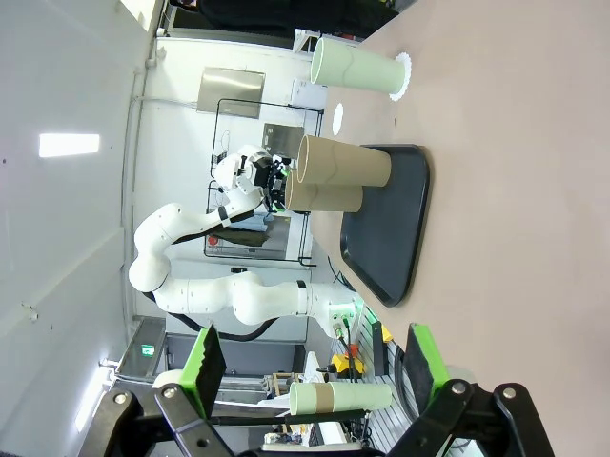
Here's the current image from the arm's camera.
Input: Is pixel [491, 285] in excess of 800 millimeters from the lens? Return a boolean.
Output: false
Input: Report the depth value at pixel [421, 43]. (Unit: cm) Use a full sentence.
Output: Seen from the camera, pixel [421, 43] lies at a depth of 49.6 centimeters.
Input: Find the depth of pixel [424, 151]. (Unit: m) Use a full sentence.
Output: The distance between the lens and pixel [424, 151] is 0.491 meters.
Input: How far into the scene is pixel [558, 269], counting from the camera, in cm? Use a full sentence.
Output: The range from the camera to pixel [558, 269] is 24.6 centimeters.
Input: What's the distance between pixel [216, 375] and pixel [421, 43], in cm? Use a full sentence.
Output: Between pixel [216, 375] and pixel [421, 43], the distance is 57.6 centimeters.
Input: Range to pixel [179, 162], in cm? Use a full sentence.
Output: The distance from the camera to pixel [179, 162] is 401.7 centimeters.
